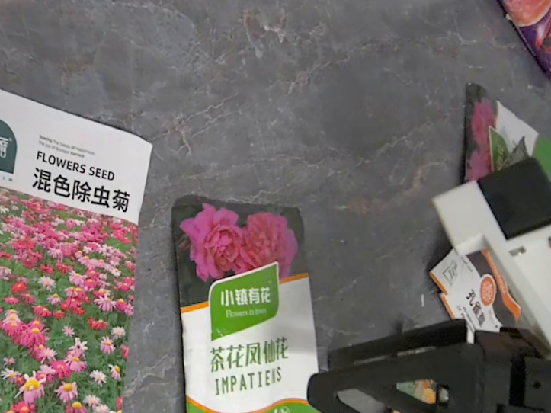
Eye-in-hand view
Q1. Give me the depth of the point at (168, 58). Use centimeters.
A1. It's about 29.4cm away.

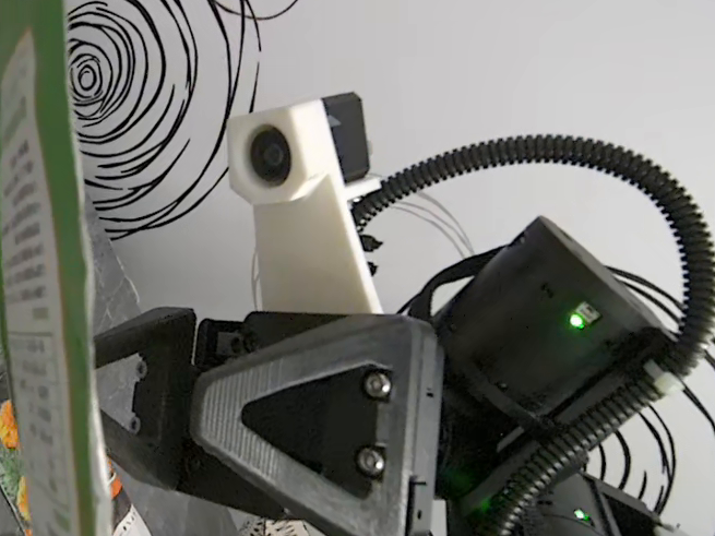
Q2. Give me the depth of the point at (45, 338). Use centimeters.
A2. It's about 9.8cm away.

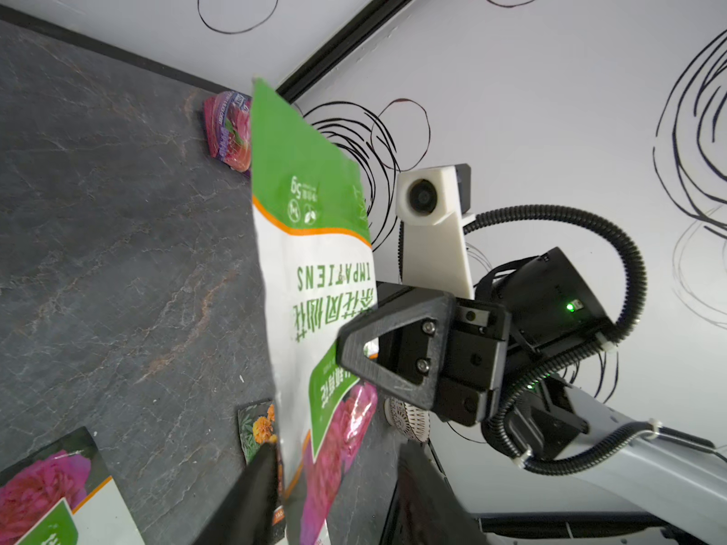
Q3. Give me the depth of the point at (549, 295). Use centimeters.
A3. It's about 22.8cm away.

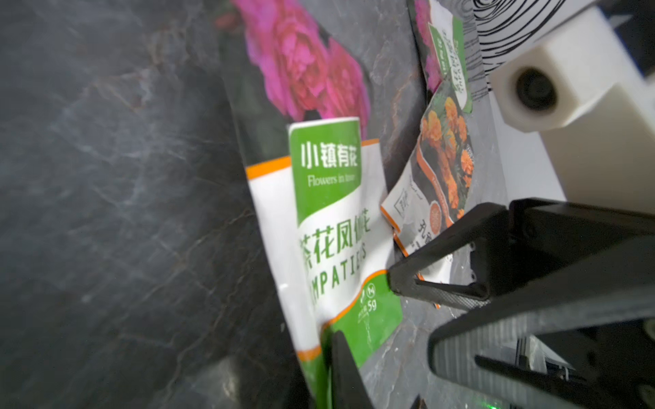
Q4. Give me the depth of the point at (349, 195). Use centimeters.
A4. It's about 10.3cm away.

